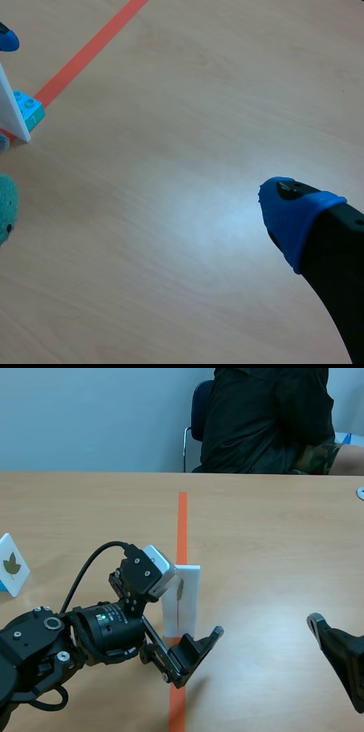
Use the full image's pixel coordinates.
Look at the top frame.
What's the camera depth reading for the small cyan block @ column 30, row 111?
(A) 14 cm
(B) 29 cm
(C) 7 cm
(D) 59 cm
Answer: (B)
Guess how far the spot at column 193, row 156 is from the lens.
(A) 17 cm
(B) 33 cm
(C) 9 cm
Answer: (B)
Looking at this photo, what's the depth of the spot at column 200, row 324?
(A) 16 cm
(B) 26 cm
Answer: (B)
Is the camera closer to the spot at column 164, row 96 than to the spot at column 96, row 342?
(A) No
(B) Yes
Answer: (A)
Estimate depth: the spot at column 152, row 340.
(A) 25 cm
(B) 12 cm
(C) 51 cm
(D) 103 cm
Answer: (A)
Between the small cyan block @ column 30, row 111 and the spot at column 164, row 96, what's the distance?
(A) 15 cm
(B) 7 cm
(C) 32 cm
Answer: (A)
